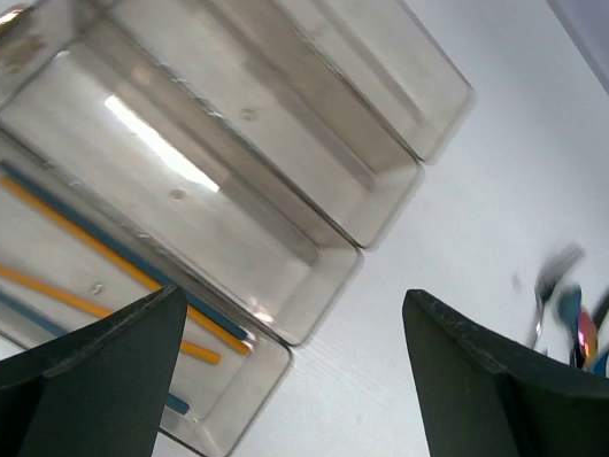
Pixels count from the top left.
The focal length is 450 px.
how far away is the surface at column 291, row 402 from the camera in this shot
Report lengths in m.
0.332 m
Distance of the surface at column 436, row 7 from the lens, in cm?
40.7 cm
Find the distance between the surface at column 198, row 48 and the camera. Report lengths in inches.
12.5 in
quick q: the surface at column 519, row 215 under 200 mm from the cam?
nope
